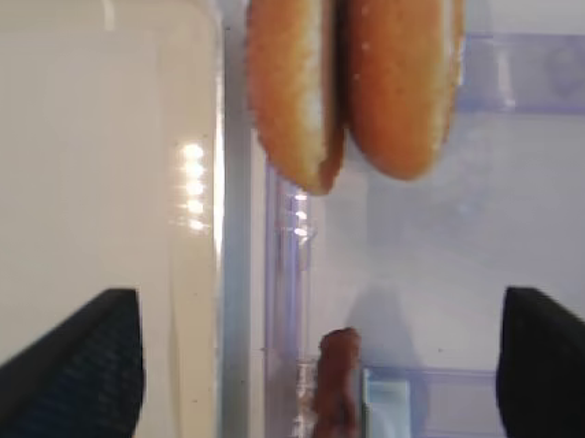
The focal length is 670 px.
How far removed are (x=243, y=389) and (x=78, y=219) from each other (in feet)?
0.352

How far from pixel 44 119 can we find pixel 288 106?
0.514ft

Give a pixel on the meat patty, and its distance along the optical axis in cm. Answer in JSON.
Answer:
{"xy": [334, 437], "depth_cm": 21.4}

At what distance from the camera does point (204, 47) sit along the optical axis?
29.4 centimetres

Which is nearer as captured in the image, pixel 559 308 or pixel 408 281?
pixel 559 308

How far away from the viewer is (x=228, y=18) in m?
0.293

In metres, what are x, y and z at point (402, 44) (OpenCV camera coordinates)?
(0.032, -0.051, 0.194)

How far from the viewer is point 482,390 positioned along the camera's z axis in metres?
0.298

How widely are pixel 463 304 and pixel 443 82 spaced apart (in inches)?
5.15

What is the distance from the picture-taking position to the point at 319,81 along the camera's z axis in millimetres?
190

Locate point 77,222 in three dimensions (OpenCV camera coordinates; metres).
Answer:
(-0.097, 0.001, 0.309)

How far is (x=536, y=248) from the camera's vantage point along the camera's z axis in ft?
0.943

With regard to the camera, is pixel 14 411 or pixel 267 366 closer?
pixel 14 411

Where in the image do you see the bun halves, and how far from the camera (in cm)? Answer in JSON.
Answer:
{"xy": [352, 41], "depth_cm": 21.0}

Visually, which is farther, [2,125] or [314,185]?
[2,125]

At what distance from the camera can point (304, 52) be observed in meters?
0.188

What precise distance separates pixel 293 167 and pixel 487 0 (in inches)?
5.19

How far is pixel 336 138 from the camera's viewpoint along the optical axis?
0.218m

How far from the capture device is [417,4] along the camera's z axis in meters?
0.192
